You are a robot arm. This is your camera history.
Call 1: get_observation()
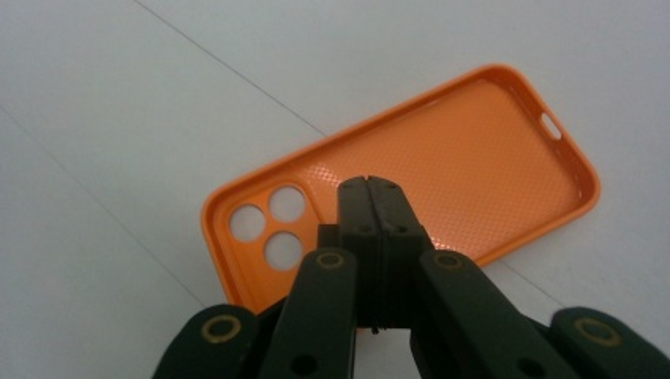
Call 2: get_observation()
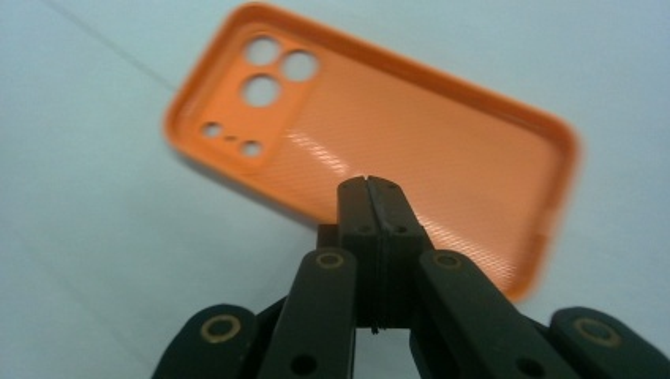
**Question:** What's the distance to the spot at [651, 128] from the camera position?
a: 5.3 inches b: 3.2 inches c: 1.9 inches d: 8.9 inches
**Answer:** a

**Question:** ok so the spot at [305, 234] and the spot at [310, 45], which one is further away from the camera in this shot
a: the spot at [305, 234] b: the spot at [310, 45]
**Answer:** b

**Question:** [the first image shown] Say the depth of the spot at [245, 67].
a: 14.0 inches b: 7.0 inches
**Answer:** b

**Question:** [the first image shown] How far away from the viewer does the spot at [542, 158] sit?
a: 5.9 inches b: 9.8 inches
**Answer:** a

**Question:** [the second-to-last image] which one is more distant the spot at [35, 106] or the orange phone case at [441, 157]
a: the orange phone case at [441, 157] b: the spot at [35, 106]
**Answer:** b

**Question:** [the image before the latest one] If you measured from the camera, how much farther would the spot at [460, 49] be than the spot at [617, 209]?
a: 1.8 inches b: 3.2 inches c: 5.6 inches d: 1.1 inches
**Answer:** d

